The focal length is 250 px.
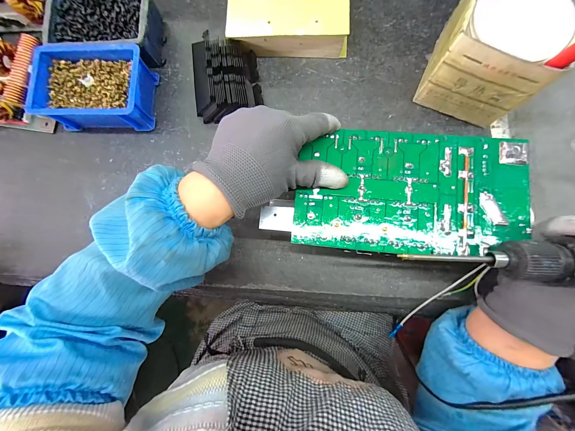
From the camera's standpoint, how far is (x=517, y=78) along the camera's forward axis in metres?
0.25

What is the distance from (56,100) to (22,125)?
0.316 ft

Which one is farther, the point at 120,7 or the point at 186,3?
the point at 186,3

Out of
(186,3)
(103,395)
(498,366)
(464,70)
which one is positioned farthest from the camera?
(186,3)

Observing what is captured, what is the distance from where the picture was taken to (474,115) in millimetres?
324

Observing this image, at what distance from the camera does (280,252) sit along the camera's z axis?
331 millimetres

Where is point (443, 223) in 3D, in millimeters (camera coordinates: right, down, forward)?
(152, 8, 239)

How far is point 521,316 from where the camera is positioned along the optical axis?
22.2cm

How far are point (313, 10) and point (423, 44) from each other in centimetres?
17.2

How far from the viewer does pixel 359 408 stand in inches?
9.07

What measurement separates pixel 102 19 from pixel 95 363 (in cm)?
44.7

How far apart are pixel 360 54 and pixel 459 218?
28.0 centimetres

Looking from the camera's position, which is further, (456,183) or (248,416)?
(456,183)

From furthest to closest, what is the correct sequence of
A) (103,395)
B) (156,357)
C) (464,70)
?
(156,357) > (464,70) > (103,395)

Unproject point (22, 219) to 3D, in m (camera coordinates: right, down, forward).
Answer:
(-0.396, 0.006, 0.367)

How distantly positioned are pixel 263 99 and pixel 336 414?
1.264 feet

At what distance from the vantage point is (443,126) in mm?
342

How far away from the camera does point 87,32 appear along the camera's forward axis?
34.7 cm

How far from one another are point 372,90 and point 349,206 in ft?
0.70

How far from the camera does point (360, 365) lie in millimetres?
404

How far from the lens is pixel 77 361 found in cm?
18.7

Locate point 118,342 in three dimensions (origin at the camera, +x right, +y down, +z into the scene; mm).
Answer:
(-152, 114, 222)

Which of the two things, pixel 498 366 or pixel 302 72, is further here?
pixel 302 72
